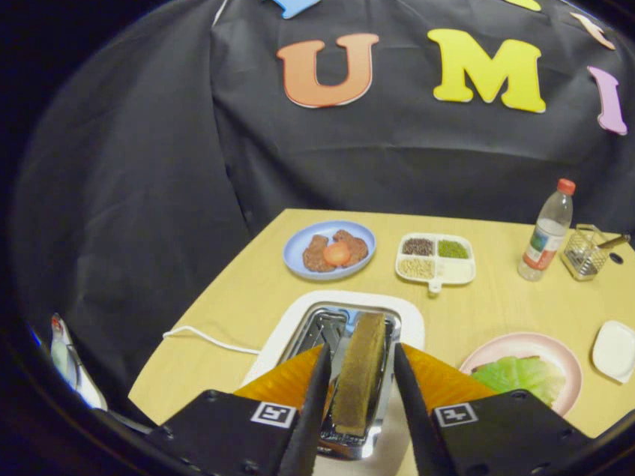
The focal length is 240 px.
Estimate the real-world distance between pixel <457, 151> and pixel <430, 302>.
Around 20.5 inches
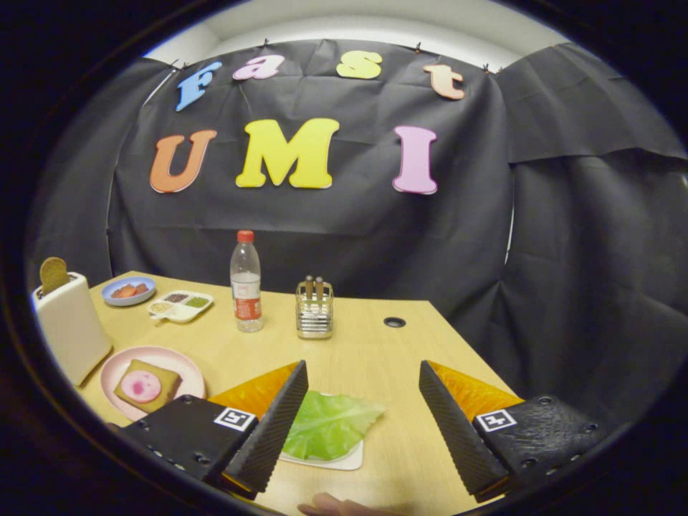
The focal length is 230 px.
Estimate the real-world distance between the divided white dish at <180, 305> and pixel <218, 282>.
Around 12.7 inches
